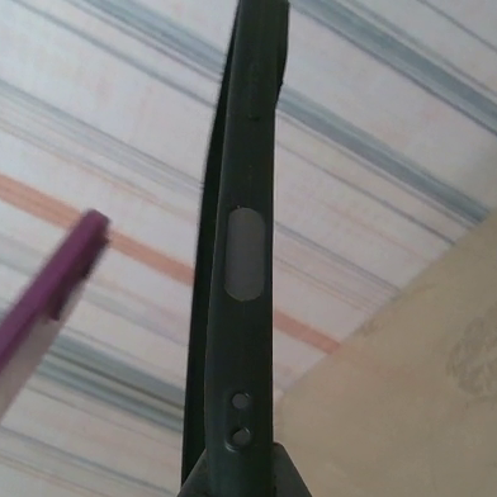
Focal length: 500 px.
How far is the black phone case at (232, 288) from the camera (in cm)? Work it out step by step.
Actual span ≈ 1.1 cm
Endpoints: (209, 288), (272, 290)
Span in the image = √((272 - 209)² + (290 - 288)²) = 63 px
Distance = focal length · actual span / span in the image = 500 · 1.1 / 63 = 8.7 cm
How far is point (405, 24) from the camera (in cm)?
38.7
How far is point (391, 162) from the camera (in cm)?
47.3
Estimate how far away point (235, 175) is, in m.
0.093
